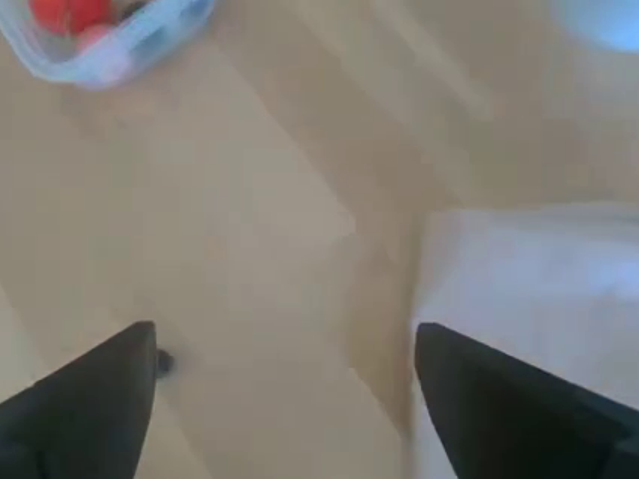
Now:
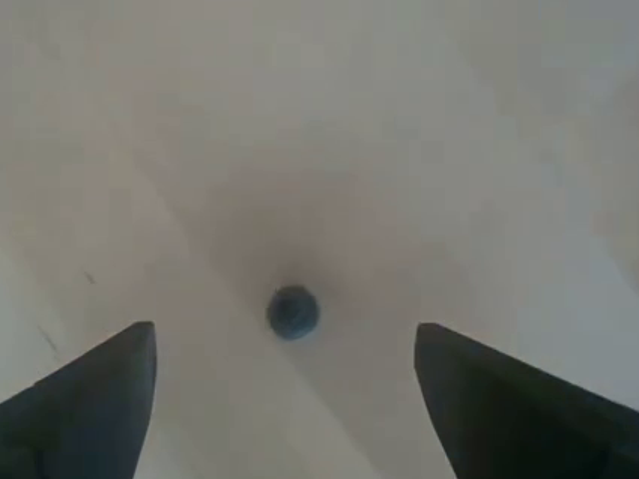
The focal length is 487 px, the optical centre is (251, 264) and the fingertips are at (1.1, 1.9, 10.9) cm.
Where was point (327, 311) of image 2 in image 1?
[182, 366]
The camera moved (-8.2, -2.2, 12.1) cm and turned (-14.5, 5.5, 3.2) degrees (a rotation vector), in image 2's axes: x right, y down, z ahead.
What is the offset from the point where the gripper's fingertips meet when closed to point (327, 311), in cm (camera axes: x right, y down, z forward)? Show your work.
Match in image 1: (182, 366)
Lens distortion: small
With the camera's turn undone = (182, 366) rotated by (14.5, -5.5, -3.2) degrees = (138, 247)
Parallax in x = 138 - 327 = -189 px
Pixels from centre = 138 - 251 = -113 px
Depth = (focal length * move right - pixels from centre * move ahead) / parallax = (487 * (-8.2) - (-113) * 12.1) / (-189) = (-3993.4 - (-1367.3)) / (-189) = -2626.1 / (-189) = 13.9 cm
Right of the camera = (x - centre x) * depth / focal length = (327 - 251) * 13.9 / 487 = 2.2 cm
Down from the camera = (y - centre y) * depth / focal length = (311 - 264) * 13.9 / 487 = 1.3 cm
Offset = (right, down, depth) - fingertips = (2.2, 1.3, 13.9) - (1.1, 1.9, 10.9) = (1.1, -0.6, 3.0) cm
Would closing now pinch that exact spot? no
